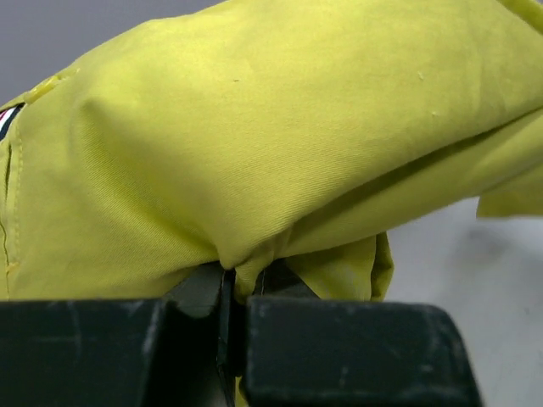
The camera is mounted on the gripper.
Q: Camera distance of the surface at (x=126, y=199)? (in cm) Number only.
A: 10.7
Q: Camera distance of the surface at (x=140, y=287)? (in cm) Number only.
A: 11.3
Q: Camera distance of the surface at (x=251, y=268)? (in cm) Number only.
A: 9.4
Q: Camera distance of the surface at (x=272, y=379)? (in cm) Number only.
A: 3.0
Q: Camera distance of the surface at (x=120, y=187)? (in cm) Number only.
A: 10.7
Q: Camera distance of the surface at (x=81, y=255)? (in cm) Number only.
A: 11.5
